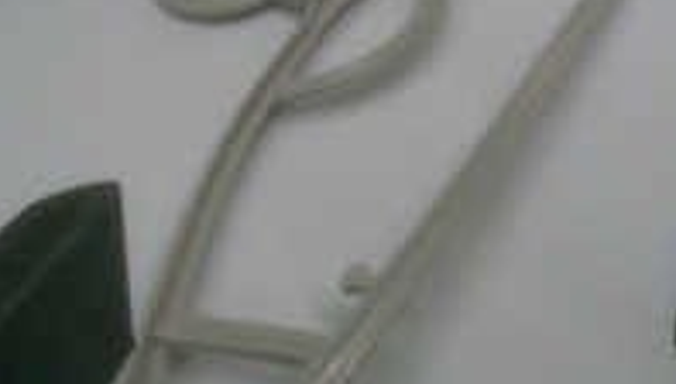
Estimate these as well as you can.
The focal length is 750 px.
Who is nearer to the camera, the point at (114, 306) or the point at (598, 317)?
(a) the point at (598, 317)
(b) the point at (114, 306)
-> (b) the point at (114, 306)
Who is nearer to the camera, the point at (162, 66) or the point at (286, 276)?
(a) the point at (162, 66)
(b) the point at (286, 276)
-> (b) the point at (286, 276)
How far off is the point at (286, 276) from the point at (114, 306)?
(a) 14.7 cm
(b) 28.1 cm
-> (a) 14.7 cm
